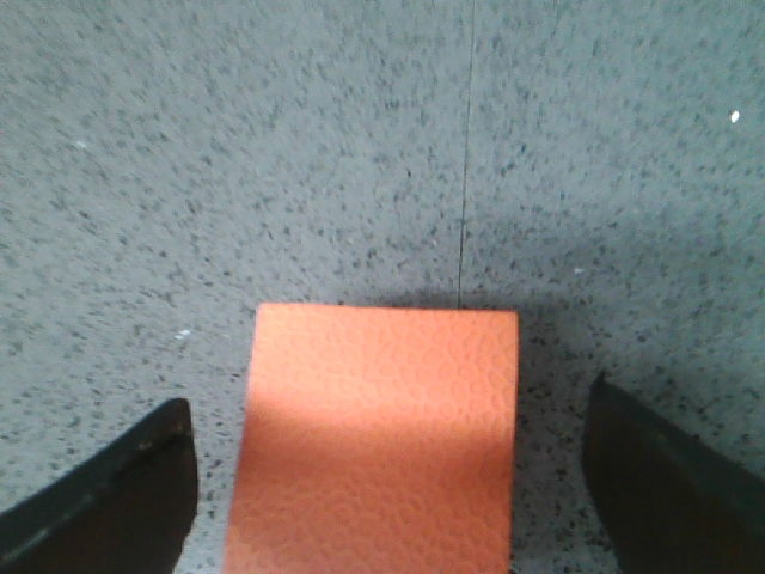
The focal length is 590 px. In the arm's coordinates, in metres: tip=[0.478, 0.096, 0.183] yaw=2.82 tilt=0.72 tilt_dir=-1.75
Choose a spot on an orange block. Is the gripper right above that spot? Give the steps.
Orange block: at (375, 460)
Spot straight below the gripper: (399, 438)
Error right in the image: about -0.005 m
Error up in the image: about -0.005 m
Image right, in the arm's axes = (cos(yaw), sin(yaw)) = (cos(2.82), sin(2.82)) = (-0.949, 0.316)
Image up, in the arm's axes = (-sin(yaw), cos(yaw)) = (-0.316, -0.949)
Move = error right * image right + error up * image up = -0.005 * (-0.949, 0.316) + (-0.005) * (-0.316, -0.949) = (0.006, 0.003) m
Target = tip + move = (0.478, 0.096) + (0.006, 0.003) = (0.484, 0.099) m
Length of the move = sqrt(0.006^2 + 0.003^2) = 0.007 m
Lined up (within 0.02 m)? 0.007 < 0.02, so yes
